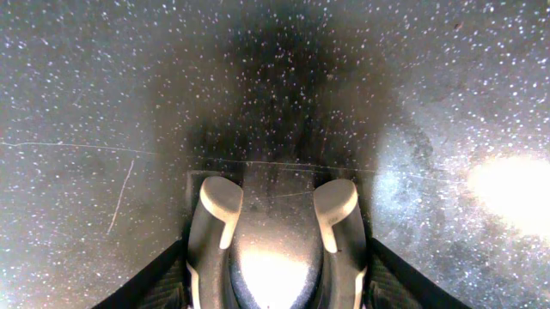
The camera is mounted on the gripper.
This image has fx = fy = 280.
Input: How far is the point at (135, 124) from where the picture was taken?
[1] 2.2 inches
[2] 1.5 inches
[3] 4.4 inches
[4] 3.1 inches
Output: 4
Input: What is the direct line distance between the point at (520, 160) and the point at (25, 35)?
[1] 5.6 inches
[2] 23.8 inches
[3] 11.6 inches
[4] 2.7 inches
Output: 1
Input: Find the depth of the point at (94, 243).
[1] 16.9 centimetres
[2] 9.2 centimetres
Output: 2
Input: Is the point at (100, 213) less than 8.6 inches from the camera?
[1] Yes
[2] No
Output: 1
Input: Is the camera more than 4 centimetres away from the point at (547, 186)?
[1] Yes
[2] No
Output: 1
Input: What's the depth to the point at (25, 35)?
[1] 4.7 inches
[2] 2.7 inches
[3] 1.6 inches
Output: 2
